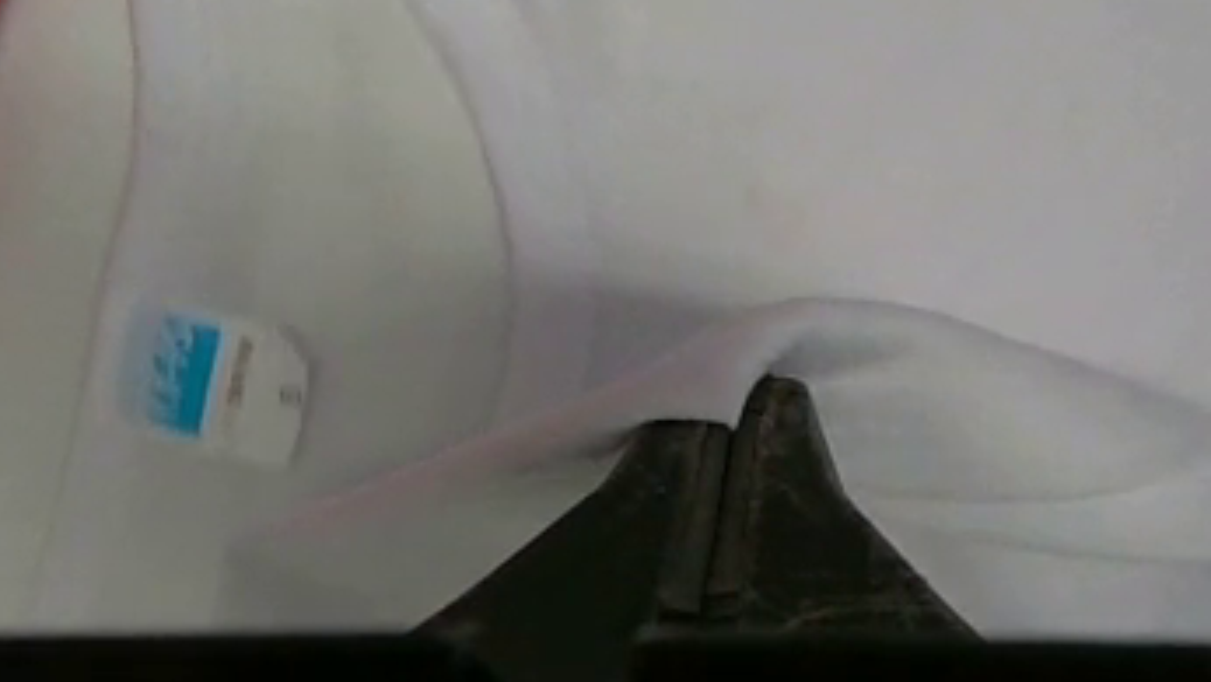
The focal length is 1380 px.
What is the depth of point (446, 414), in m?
0.251
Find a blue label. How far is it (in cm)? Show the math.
Position in the image: (183, 347)
Edge pixels: (167, 428), (191, 319)
Span in the image = √((191 - 167)² + (428 - 319)²) = 112 px
Real span ≈ 2.0 cm
Distance = focal length × real span / span in the image = 1380 × 2.0 / 112 = 24.6 cm
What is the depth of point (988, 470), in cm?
26.7
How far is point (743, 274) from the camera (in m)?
0.258
